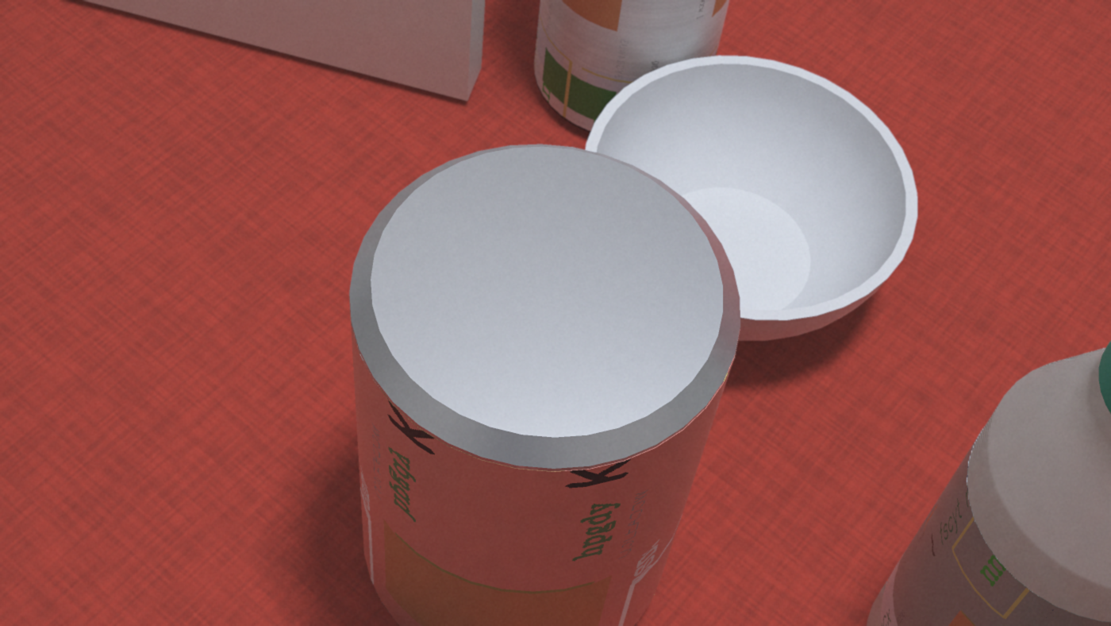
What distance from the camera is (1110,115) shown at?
1.541 feet

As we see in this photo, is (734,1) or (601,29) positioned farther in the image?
(734,1)

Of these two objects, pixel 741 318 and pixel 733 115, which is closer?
pixel 741 318

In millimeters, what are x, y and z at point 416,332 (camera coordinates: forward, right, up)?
(274, -25, -4)

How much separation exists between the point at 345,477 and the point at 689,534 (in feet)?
0.29

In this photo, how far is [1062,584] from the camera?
27.9 centimetres

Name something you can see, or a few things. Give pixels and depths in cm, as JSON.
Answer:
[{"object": "bowl", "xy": [773, 181], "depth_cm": 43.4}]

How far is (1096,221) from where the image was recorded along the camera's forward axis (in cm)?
44.5

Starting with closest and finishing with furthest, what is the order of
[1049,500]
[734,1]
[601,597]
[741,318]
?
[1049,500]
[601,597]
[741,318]
[734,1]

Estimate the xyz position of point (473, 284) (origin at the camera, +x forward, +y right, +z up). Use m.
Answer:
(0.280, -0.015, 0.005)

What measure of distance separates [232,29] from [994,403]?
0.802ft

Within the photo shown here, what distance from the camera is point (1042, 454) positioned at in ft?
0.90

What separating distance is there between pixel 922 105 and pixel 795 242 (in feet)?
0.24

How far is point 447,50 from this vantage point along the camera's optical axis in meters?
0.43

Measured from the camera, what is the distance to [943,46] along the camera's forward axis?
1.577 ft

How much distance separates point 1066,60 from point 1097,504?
0.25 m

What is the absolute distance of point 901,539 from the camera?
0.38 metres

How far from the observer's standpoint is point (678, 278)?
0.28 metres
